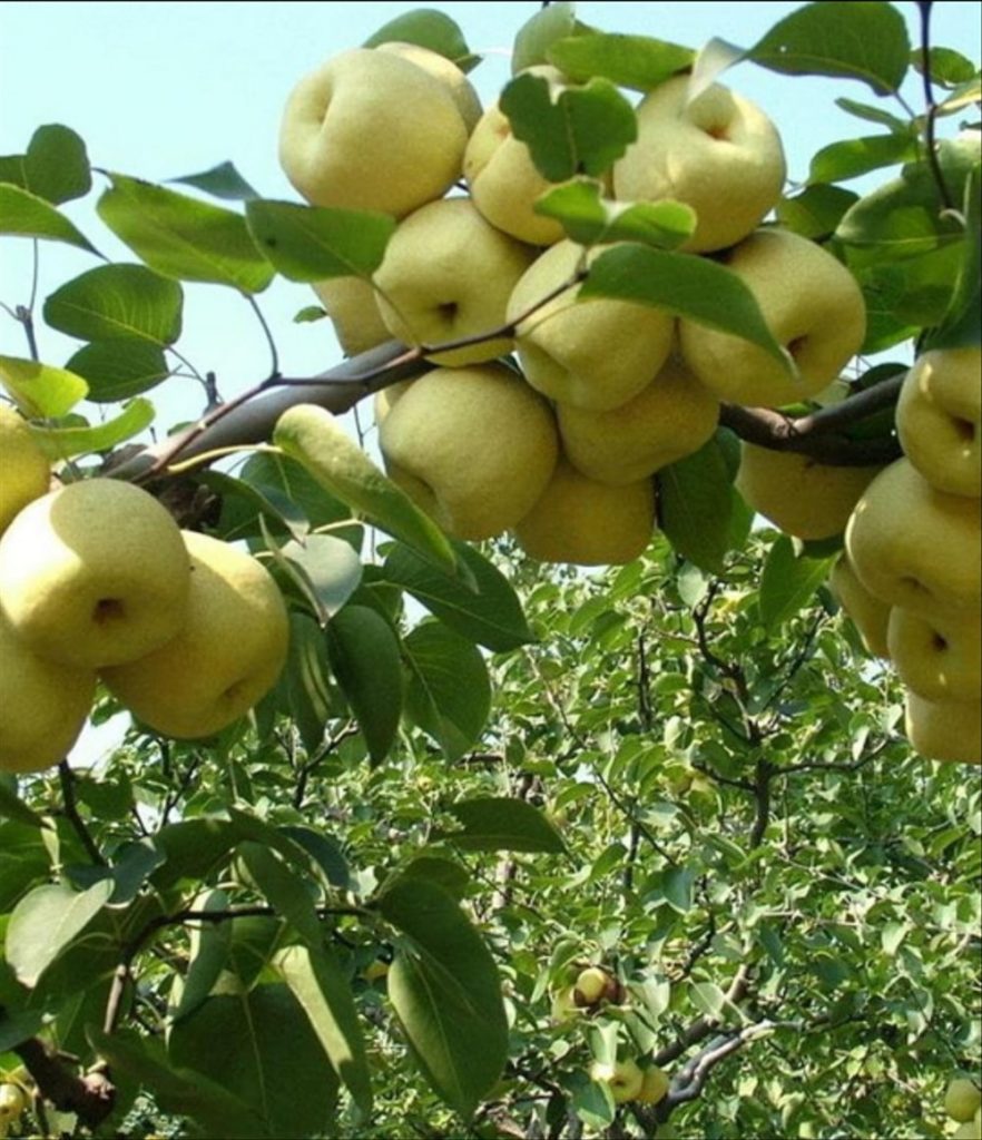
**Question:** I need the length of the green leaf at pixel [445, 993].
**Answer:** around 0.107 m

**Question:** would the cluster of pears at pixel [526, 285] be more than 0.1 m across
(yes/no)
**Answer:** yes

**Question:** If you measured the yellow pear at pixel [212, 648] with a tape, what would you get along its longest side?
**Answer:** around 0.076 m

